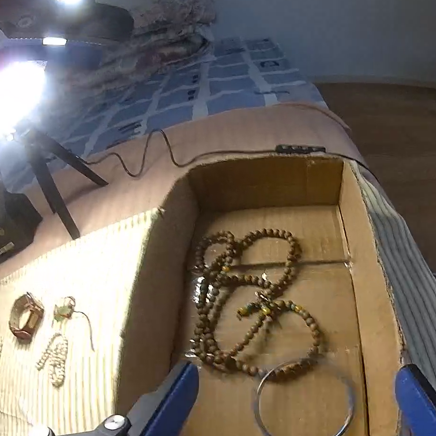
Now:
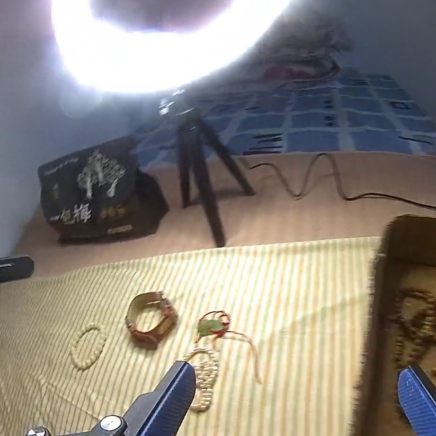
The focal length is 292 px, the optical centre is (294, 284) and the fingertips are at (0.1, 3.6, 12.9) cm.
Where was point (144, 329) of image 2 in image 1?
[20, 327]
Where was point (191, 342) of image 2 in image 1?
[51, 329]
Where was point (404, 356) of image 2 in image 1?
[207, 302]
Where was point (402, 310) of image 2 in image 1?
[206, 257]
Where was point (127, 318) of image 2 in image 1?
[10, 322]
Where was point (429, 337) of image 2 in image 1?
[231, 278]
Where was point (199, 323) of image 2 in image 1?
[55, 311]
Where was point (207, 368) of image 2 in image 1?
[60, 347]
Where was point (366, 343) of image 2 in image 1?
[133, 296]
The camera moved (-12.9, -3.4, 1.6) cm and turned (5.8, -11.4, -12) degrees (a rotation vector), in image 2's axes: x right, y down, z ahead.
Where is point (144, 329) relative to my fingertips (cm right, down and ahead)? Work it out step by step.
In image 1: (20, 327)
Lens distortion: too large to triangulate
Depth ≈ 29.0 cm
Right of the camera ≈ -16.6 cm
Down from the camera ≈ 5.0 cm
From the fingertips = (right, down, depth) - fingertips = (-16.6, 5.0, 29.0) - (0.1, 3.6, 12.9) = (-16.7, 1.4, 16.1) cm
Would closing now pinch that exact spot? no
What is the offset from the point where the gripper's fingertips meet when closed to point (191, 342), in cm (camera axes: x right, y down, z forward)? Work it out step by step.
In image 1: (51, 329)
Lens distortion: too large to triangulate
Depth ≈ 27.7 cm
Right of the camera ≈ -10.4 cm
Down from the camera ≈ 5.9 cm
From the fingertips = (right, down, depth) - fingertips = (-10.4, 5.9, 27.7) - (0.1, 3.6, 12.9) = (-10.5, 2.3, 14.8) cm
Would closing now pinch that exact spot? no
